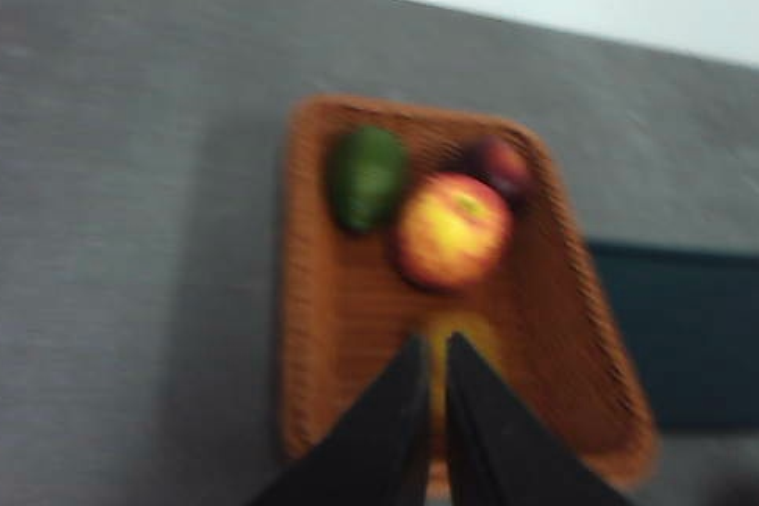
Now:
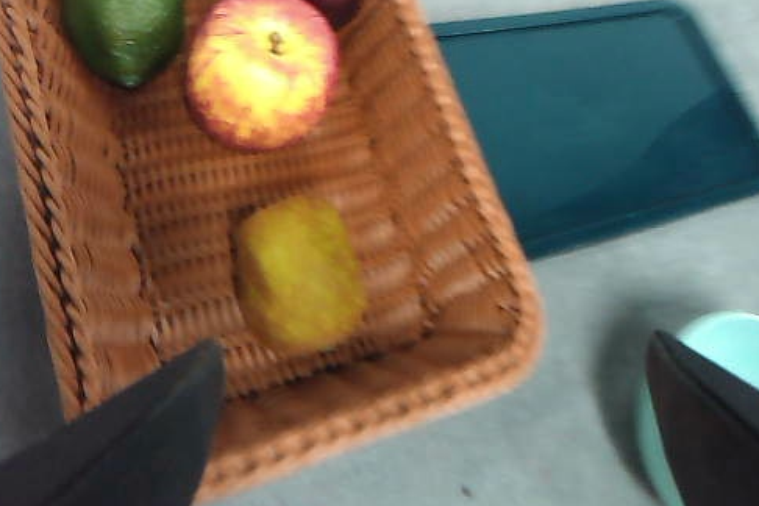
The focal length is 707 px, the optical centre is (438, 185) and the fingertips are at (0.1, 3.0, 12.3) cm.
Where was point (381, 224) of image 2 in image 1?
[522, 370]
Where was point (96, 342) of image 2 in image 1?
[315, 366]
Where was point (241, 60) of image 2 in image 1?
[442, 210]
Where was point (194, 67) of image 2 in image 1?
[408, 215]
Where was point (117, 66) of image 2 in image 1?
[356, 214]
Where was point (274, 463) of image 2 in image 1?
[442, 480]
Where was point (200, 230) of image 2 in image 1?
[382, 338]
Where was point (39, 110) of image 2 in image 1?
[309, 218]
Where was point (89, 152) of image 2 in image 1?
[327, 260]
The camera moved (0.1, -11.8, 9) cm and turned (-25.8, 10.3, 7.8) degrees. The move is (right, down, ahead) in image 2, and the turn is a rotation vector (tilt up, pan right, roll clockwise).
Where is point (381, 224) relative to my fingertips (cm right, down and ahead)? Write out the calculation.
Match in image 1: (522, 370)
Lens distortion: small
Without the rotation = (522, 370) rotated by (25.8, -10.3, -7.8) degrees = (394, 42)
Disparity in y = 42 - 224 = -182 px
Pixels from centre = 42 - 185 = -143 px
Depth = (focal length * move down - pixels from centre * move ahead) / disparity = (707 * (-11.8) - (-143) * 9) / (-182) = (-8342.6 - (-1287)) / (-182) = -7055.6 / (-182) = 38.8 cm
Right of the camera = (x - centre x) * depth / focal length = (381 - 438) * 38.8 / 707 = -3.1 cm
Down from the camera = (y - centre y) * depth / focal length = (224 - 185) * 38.8 / 707 = 2.1 cm
Offset = (right, down, depth) - fingertips = (-3.1, 2.1, 38.8) - (0.1, 3.0, 12.3) = (-3.2, -0.9, 26.5) cm
Would closing now pinch that exact spot? no
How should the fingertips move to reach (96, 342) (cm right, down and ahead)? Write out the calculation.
Match in image 1: (315, 366)
Lens distortion: small
Without the rotation = (315, 366) rotated by (25.8, -10.3, -7.8) degrees = (185, 68)
Disparity in y = 68 - 342 = -274 px
Pixels from centre = 68 - 185 = -117 px
Depth = (focal length * move down - pixels from centre * move ahead) / disparity = (707 * (-11.8) - (-117) * 9) / (-274) = (-8342.6 - (-1053)) / (-274) = -7289.6 / (-274) = 26.6 cm
Right of the camera = (x - centre x) * depth / focal length = (96 - 438) * 26.6 / 707 = -12.9 cm
Down from the camera = (y - centre y) * depth / focal length = (342 - 185) * 26.6 / 707 = 5.9 cm
Offset = (right, down, depth) - fingertips = (-12.9, 5.9, 26.6) - (0.1, 3.0, 12.3) = (-13.0, 2.9, 14.3) cm
Would closing now pinch that exact spot? no
